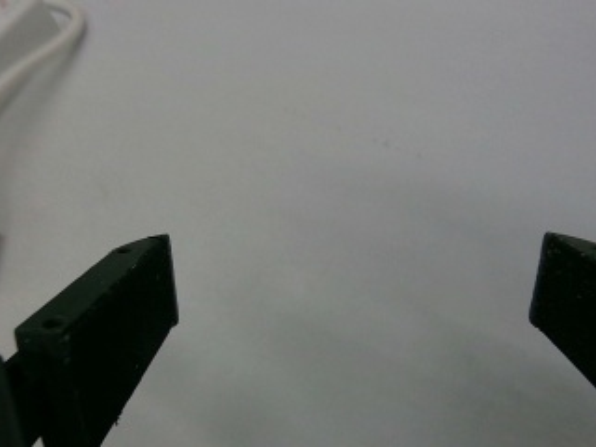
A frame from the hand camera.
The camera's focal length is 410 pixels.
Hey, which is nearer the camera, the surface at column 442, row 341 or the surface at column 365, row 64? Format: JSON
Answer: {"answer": "surface at column 442, row 341"}
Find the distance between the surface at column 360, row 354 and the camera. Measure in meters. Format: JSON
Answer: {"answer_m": 0.119}
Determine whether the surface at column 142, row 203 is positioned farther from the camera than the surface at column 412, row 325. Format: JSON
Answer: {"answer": true}
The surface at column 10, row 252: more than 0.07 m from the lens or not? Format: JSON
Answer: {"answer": true}
